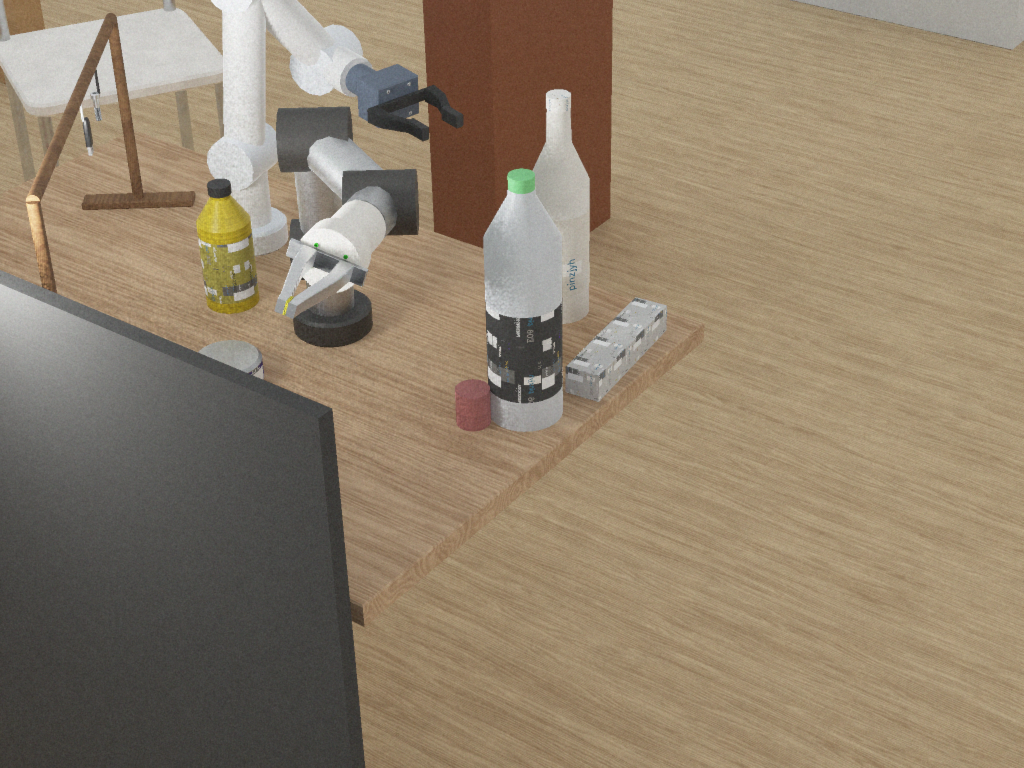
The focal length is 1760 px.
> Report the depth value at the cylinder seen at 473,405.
About 204 cm
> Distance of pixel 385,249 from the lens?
About 244 cm
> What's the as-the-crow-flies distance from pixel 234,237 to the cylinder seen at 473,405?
About 42 cm
